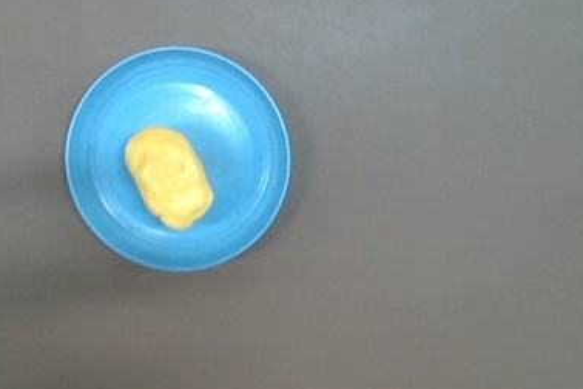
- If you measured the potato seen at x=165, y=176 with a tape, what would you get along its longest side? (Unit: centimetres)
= 9.3
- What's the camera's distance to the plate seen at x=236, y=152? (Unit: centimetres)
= 53.7
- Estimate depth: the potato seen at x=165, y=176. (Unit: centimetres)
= 50.7
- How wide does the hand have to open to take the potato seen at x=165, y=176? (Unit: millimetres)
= 59
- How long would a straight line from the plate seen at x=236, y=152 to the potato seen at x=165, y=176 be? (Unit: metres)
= 0.071
